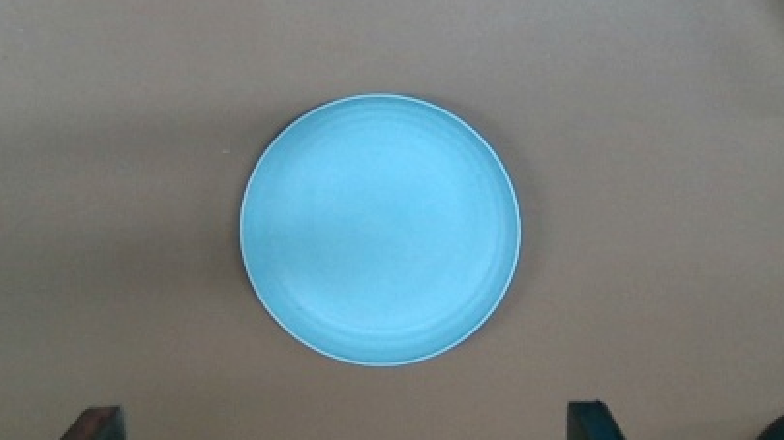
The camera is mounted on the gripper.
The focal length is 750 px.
forward reach from the fingertips to the blue plate at pixel (380, 214):
384 millimeters
